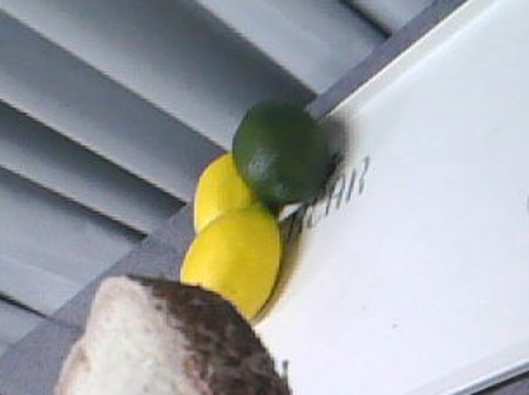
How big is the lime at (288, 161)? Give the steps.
Physical size ≈ 7.2 cm
Opposite edges: (243, 116), (317, 190)
Size in pixels = sqrt((317 - 243)^2 + (190 - 116)^2) = 105 px
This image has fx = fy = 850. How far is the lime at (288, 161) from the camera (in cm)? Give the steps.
Depth = focal length * physical size / size in pixels = 850 * 7.2 / 105 = 58.3 cm
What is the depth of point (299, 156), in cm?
56.3
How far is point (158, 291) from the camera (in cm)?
15.9
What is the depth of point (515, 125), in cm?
46.3
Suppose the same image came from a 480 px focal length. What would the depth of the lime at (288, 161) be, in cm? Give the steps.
Depth = focal length * physical size / size in pixels = 480 * 7.2 / 105 = 32.9 cm
